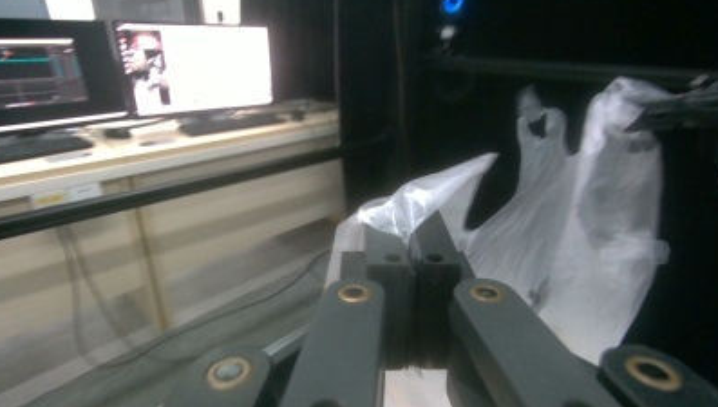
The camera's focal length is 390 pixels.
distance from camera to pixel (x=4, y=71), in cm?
127.9 cm

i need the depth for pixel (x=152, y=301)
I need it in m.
1.511 m

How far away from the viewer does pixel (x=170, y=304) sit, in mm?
1582 mm

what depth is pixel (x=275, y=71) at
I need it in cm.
191.7 cm

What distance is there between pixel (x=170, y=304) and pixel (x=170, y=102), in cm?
82.6 cm

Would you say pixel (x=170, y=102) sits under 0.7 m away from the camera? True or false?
false

